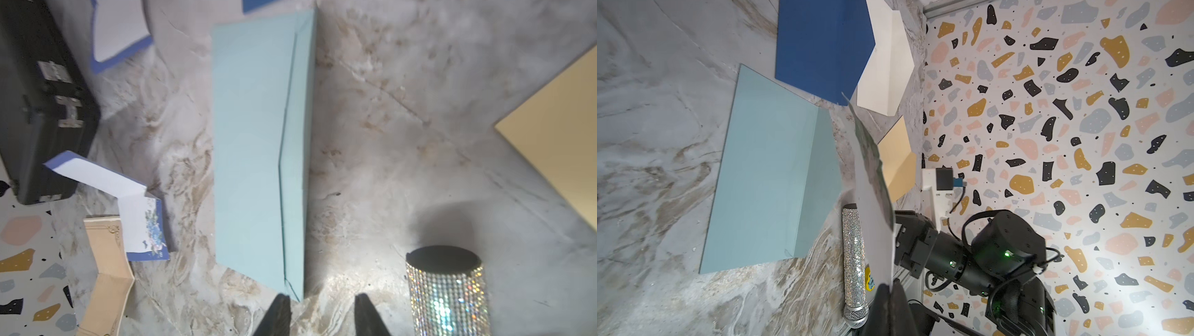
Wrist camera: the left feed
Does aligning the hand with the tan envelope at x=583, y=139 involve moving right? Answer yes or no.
yes
